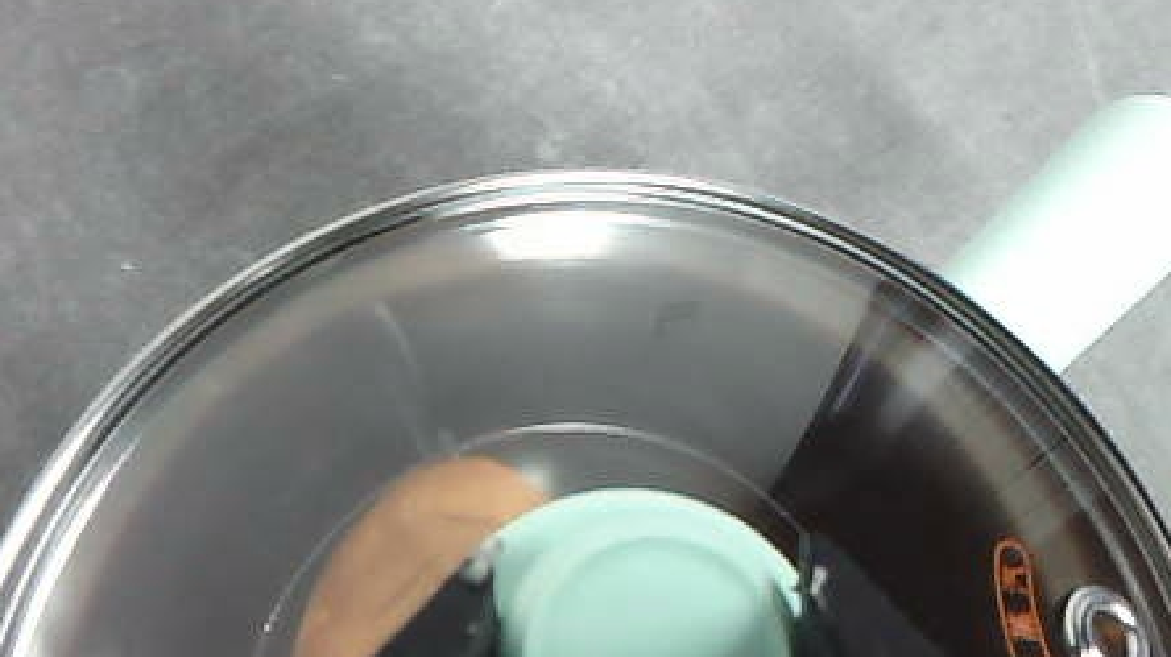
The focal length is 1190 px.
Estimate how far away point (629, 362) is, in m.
0.178
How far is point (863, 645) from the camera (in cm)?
9.8
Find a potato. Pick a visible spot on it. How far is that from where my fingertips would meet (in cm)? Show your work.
Where the fingertips would meet: pixel (657, 589), depth ≈ 12.3 cm
Potato: pixel (404, 552), depth ≈ 17.3 cm
Ahead = object depth - fingertip depth = 17.3 - 12.3 = 5.0 cm
Right of the fingertips ≈ -3.6 cm
Down from the fingertips ≈ 0.7 cm
Straight-line distance = √(ahead² + right² + down²) = √(5.0² + (-3.6)² + 0.7²) = 6.2 cm
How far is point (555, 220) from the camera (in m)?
0.171
